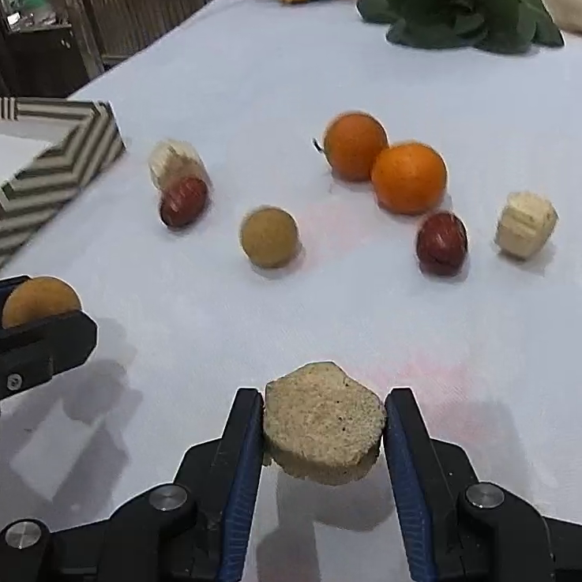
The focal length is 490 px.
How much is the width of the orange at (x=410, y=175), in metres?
0.033 m.
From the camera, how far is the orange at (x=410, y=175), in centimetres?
20.2 cm.
